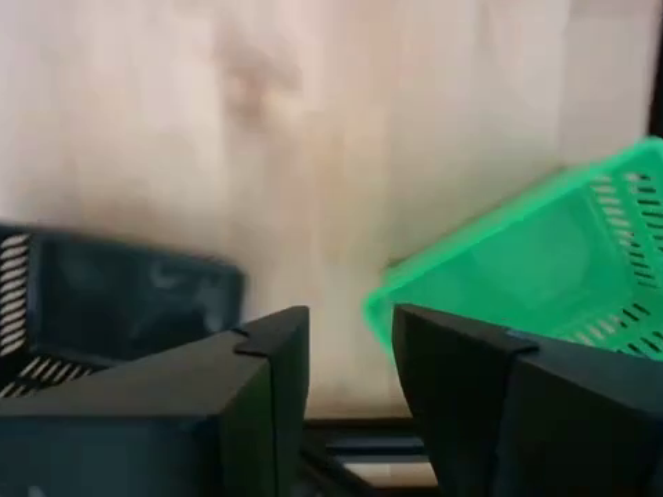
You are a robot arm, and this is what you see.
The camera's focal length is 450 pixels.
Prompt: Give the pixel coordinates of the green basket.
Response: (x=579, y=269)

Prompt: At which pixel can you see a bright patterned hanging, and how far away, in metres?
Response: Not in frame

